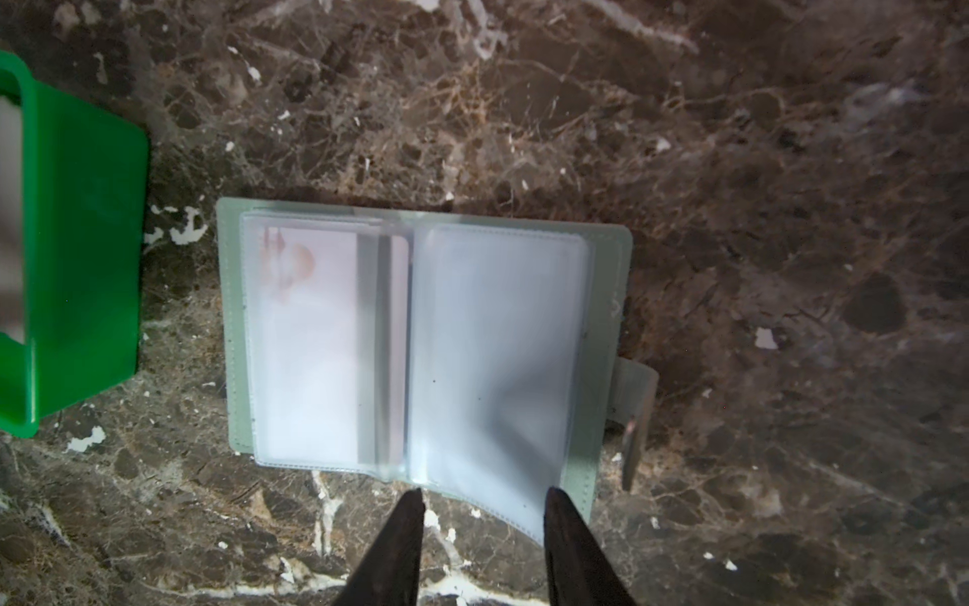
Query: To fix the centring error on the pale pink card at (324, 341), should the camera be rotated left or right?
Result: left
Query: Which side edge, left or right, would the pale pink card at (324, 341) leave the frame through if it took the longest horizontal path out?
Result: right
